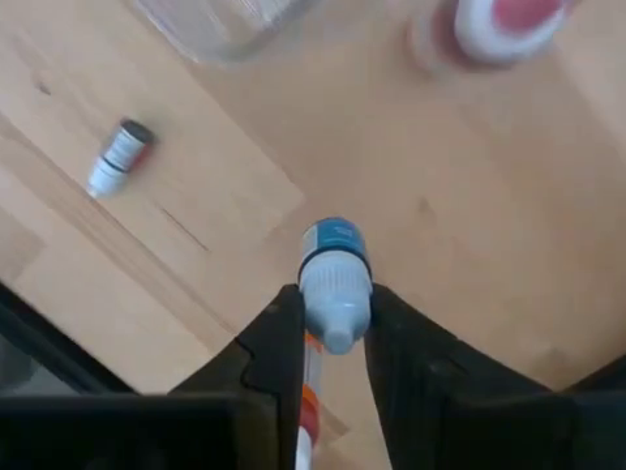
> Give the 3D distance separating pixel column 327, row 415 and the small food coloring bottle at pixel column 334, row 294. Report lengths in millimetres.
230
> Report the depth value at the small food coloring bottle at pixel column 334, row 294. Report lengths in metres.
0.091
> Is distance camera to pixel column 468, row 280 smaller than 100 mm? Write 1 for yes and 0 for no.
0
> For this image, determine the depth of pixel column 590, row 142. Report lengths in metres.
0.224
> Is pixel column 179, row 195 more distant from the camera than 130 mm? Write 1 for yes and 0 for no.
1
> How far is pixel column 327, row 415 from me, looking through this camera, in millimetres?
292
